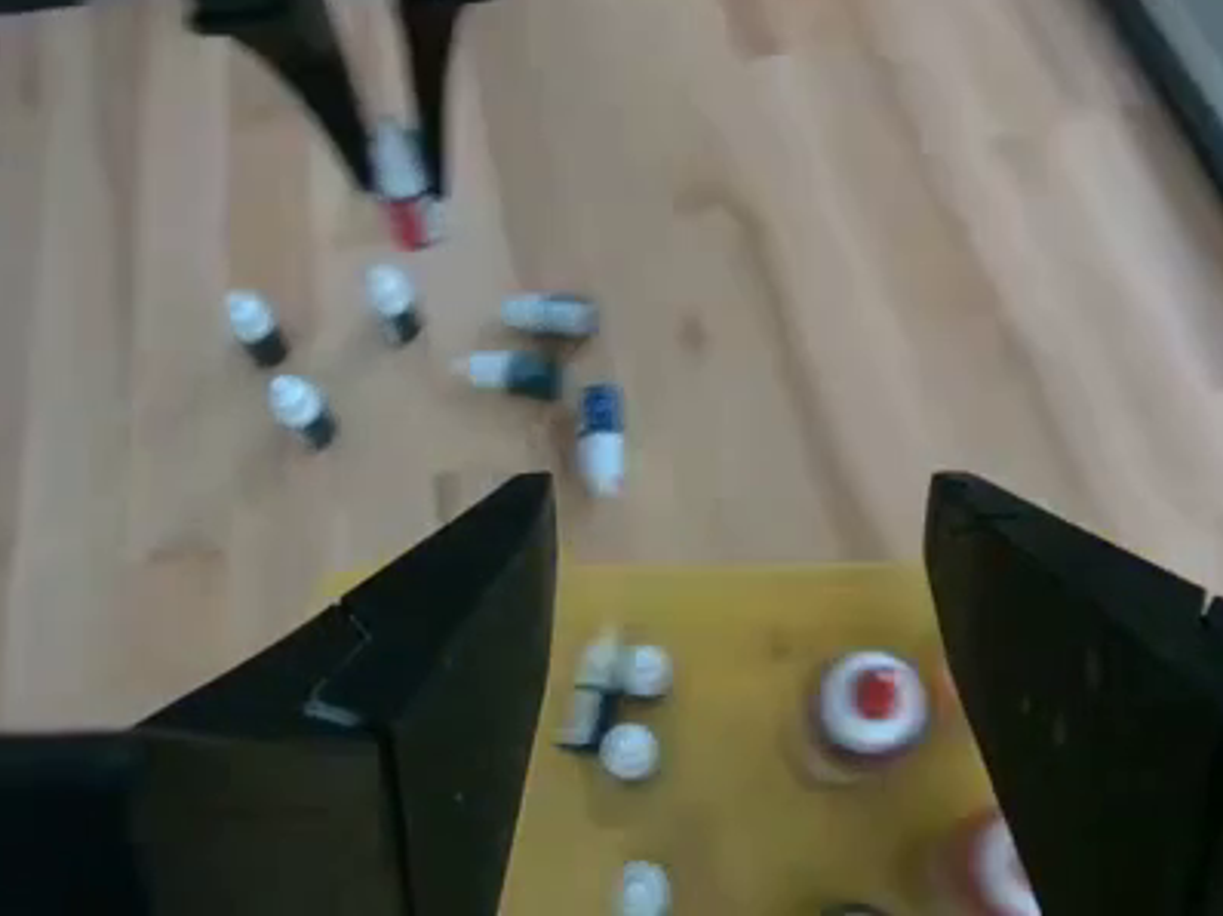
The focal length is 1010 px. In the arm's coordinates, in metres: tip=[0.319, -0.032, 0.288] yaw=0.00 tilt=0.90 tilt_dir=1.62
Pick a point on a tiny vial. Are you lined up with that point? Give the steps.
Tiny vial: pixel (299, 410)
Going straight down, the gripper lands at: (743, 823)
Offset right in the image ≈ -0.179 m
Offset up in the image ≈ 0.152 m
Image right, in the arm's axes = (cos(yaw), sin(yaw)) = (cos(0.00), sin(0.00)) = (1.000, 0.000)
Image up, in the arm's axes = (-sin(yaw), cos(yaw)) = (0.000, 1.000)
Move = offset right * image right + offset up * image up = -0.179 * (1.000, 0.000) + 0.152 * (0.000, 1.000) = (-0.179, 0.152) m
New position = tip + move = (0.319, -0.032) + (-0.179, 0.152) = (0.140, 0.120) m
Length of the move = sqrt((-0.179)^2 + 0.152^2) = 0.235 m
Lined up (within 0.02 m)? 0.235 >= 0.02, so no
